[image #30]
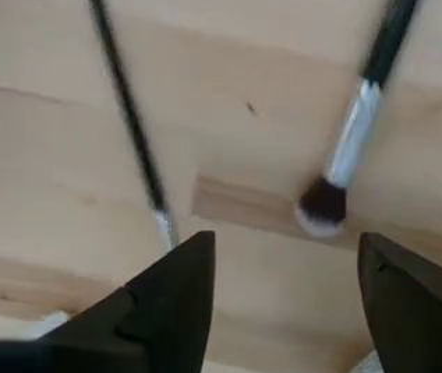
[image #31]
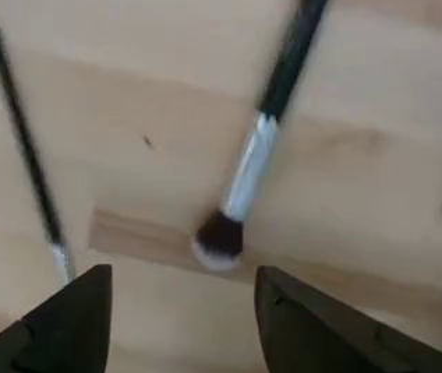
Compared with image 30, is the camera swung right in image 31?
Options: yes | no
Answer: yes
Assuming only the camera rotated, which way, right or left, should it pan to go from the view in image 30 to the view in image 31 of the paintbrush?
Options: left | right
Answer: right
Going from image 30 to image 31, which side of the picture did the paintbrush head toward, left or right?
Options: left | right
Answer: left
